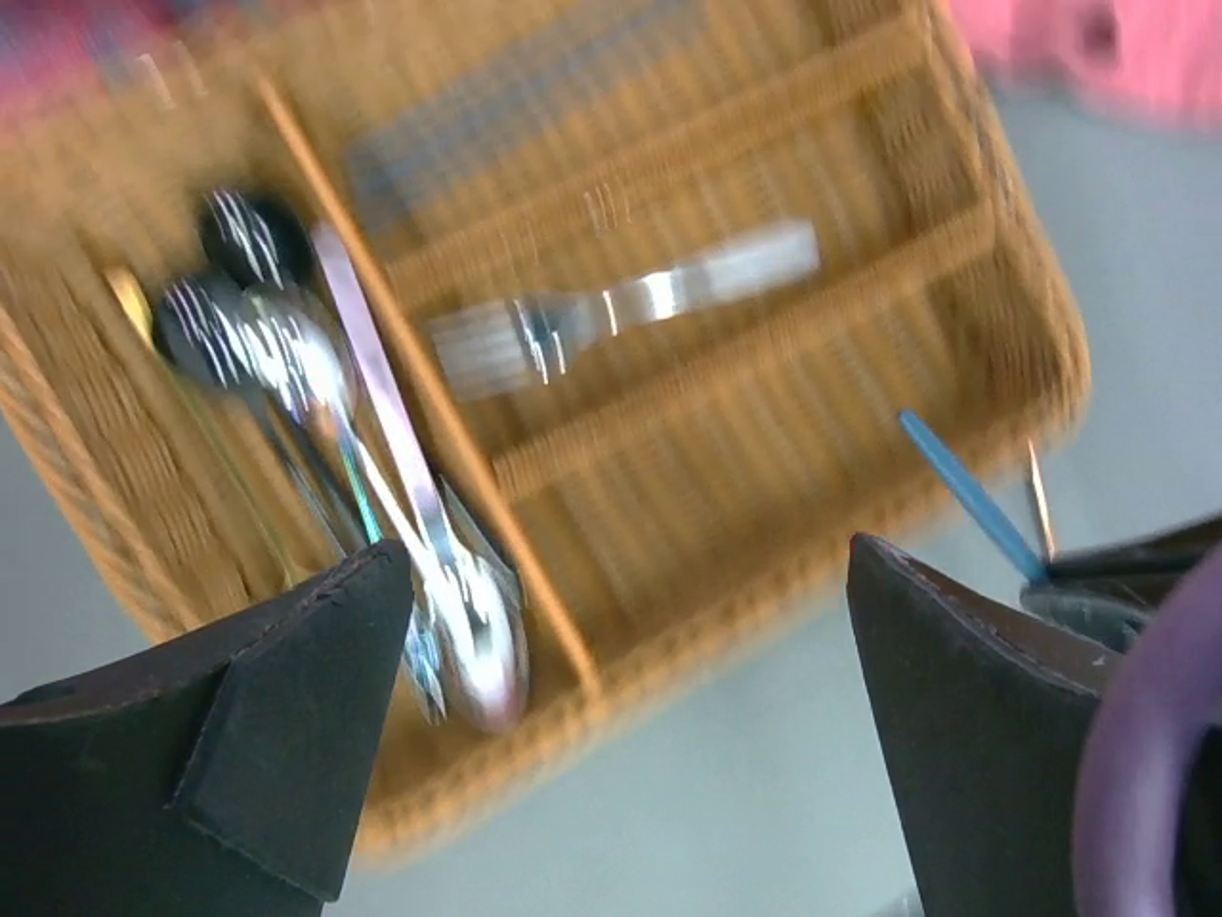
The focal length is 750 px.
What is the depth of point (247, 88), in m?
0.27
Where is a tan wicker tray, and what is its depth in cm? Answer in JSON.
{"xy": [673, 491], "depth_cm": 35.9}
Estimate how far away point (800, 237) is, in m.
0.37
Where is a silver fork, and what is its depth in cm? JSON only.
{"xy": [503, 344], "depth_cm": 33.7}
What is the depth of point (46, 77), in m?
0.25
